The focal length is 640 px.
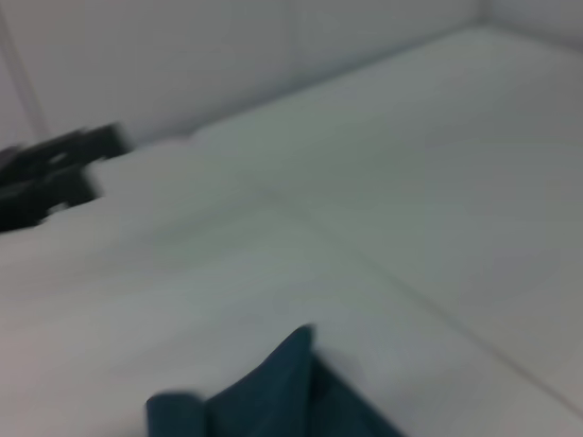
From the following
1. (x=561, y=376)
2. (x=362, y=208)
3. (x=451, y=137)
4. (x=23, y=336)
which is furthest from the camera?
(x=451, y=137)

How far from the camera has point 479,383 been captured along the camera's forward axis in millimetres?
488

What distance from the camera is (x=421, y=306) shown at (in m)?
0.571

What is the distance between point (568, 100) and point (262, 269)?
54.3 cm

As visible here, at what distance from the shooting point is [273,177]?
817 mm

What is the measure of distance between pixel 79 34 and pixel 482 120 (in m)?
0.541

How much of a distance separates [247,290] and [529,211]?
30.9 centimetres

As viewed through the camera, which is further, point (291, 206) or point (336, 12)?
point (336, 12)

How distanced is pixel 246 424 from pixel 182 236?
292mm

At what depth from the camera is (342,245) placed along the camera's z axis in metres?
0.668

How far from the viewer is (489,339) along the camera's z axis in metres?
0.527

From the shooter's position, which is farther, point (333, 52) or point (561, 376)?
point (333, 52)

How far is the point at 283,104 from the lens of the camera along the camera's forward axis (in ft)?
3.362

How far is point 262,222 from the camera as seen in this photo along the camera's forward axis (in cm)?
72.5

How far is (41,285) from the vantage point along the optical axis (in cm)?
66.5

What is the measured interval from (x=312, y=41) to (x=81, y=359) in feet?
2.145

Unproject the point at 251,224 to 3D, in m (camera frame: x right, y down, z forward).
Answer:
(-0.046, 0.007, 0.726)

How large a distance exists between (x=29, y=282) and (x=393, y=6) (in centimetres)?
74.8

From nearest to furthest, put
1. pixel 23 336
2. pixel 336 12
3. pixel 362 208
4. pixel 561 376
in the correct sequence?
pixel 561 376
pixel 23 336
pixel 362 208
pixel 336 12

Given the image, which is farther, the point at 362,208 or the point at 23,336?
the point at 362,208

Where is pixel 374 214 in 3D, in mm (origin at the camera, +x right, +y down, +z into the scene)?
(92, -4, 712)

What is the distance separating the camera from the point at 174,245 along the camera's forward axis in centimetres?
70.3

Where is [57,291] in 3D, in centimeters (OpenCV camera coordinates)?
(-23.5, 7.4, 65.3)
